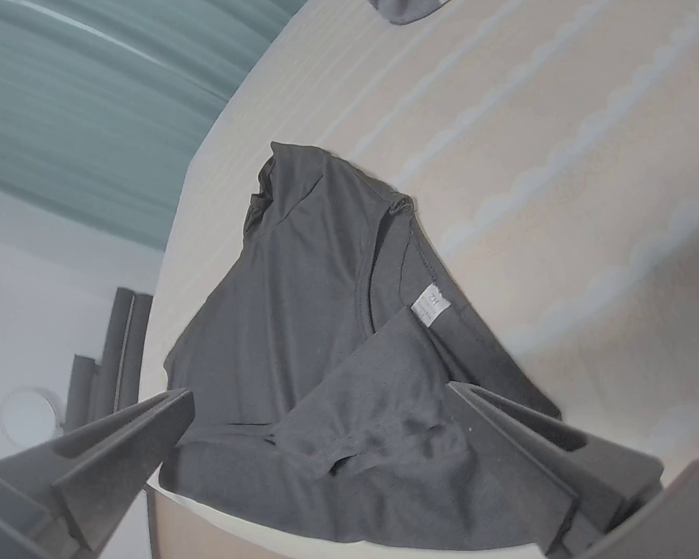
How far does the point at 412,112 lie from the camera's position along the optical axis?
235 millimetres

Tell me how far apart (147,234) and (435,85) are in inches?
108.77

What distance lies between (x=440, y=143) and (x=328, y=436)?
0.245m

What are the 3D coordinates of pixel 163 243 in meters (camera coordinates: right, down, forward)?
(-1.808, -0.328, 2.301)

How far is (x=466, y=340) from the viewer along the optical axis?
0.525 feet

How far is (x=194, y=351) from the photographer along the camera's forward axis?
1.388ft

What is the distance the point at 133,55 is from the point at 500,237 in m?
1.848

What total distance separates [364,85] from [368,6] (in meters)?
0.262

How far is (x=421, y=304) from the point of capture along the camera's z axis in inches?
7.27

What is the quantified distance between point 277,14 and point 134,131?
116.6 cm

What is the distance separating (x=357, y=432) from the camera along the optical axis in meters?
0.182

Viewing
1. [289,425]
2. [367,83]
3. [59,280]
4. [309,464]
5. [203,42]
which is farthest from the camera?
[59,280]

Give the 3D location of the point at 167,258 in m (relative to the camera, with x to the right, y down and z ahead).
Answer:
(-0.697, -0.072, 0.918)

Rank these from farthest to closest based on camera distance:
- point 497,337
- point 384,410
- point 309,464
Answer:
point 309,464 > point 384,410 > point 497,337

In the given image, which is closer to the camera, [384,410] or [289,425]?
[384,410]

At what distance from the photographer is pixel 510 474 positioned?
0.196 feet

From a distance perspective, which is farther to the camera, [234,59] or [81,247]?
[81,247]

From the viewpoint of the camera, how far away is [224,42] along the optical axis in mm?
1016

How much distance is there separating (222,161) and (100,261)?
6.951 ft

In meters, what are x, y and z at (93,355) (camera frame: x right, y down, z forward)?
(-2.001, 0.665, 1.601)

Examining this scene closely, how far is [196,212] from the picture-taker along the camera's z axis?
2.472 feet

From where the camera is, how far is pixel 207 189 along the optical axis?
0.747m
